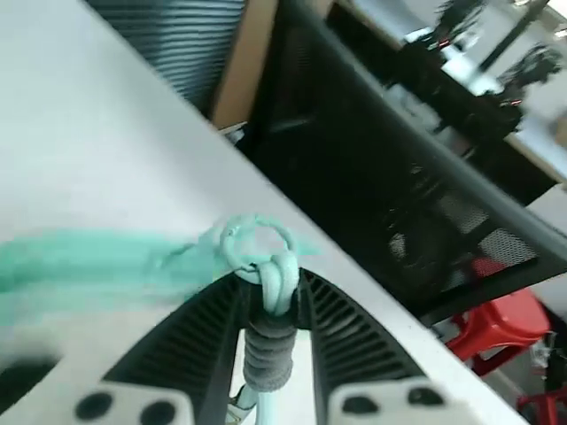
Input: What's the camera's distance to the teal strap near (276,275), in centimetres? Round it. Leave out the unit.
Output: 13
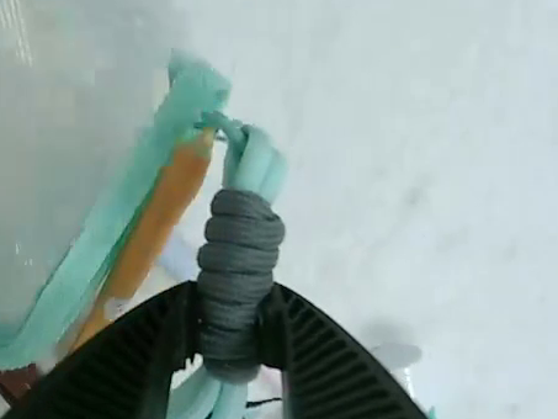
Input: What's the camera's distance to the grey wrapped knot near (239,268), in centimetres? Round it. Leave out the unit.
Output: 13
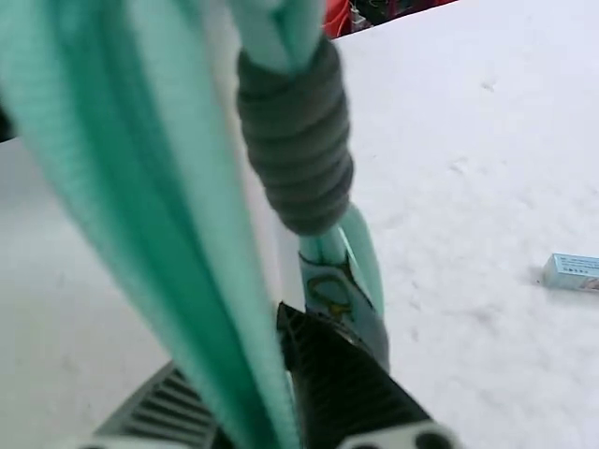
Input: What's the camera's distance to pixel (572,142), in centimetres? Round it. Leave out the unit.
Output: 35
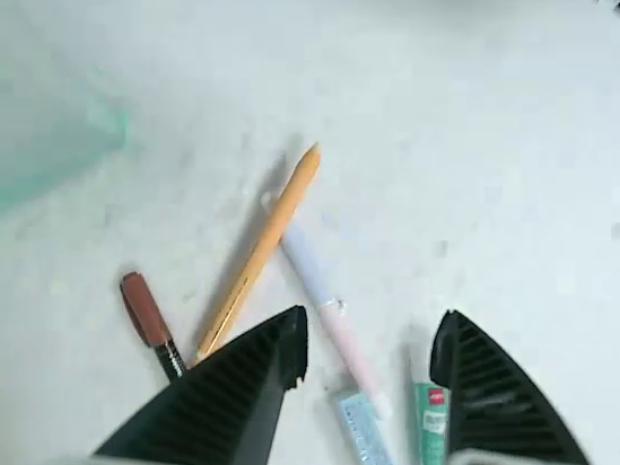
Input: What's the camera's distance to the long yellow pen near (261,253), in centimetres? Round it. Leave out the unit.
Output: 28
